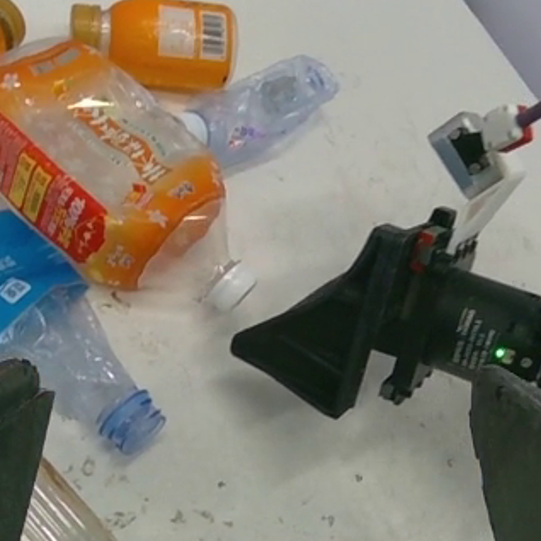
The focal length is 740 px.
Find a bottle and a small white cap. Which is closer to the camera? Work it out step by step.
Bottle: at (164, 36), depth ≈ 52.0 cm
Small white cap: at (235, 284), depth ≈ 43.7 cm
Depths: 43.7 < 52.0
Closer to the camera: small white cap
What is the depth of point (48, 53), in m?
0.433
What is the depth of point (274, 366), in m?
0.401
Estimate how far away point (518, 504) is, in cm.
11.9
